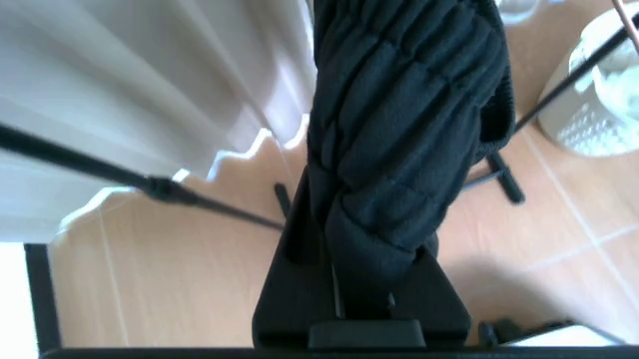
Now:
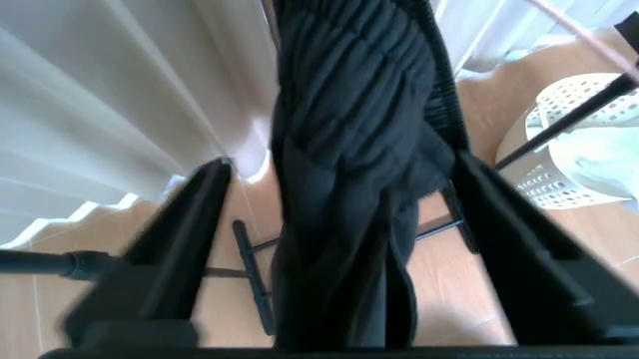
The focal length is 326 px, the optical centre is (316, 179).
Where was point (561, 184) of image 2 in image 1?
[609, 124]
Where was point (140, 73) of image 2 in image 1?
[184, 40]
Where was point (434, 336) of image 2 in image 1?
[474, 287]
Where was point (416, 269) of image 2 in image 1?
[455, 221]
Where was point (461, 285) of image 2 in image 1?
[502, 236]
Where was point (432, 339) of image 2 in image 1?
[472, 291]
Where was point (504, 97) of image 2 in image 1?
[545, 42]
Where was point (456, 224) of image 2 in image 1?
[496, 177]
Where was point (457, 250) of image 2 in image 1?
[498, 203]
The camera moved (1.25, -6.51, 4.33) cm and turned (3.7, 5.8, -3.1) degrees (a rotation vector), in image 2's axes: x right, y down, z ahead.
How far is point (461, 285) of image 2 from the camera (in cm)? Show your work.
Match in image 1: (502, 236)
Lens distortion: small
Without the rotation = (502, 236) rotated by (-3.7, -5.8, 3.1) degrees = (459, 263)
Disparity in y = 263 - 285 = -22 px
Pixels from centre = 263 - 179 = 84 px
Depth = (focal length * move down - pixels from centre * move ahead) / disparity = (326 * (-6.51) - 84 * 4.33) / (-22) = (-2122.26 - 363.72) / (-22) = -2485.98 / (-22) = 113.0 cm
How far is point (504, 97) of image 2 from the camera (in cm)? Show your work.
Match in image 1: (545, 42)
Lens distortion: small
Without the rotation = (545, 42) rotated by (-3.7, -5.8, 3.1) degrees = (500, 84)
Disparity in y = 84 - 97 = -13 px
Pixels from centre = 84 - 179 = -95 px
Depth = (focal length * move down - pixels from centre * move ahead) / disparity = (326 * (-6.51) - (-95) * 4.33) / (-13) = (-2122.26 - (-411.35)) / (-13) = -1710.91 / (-13) = 131.6 cm
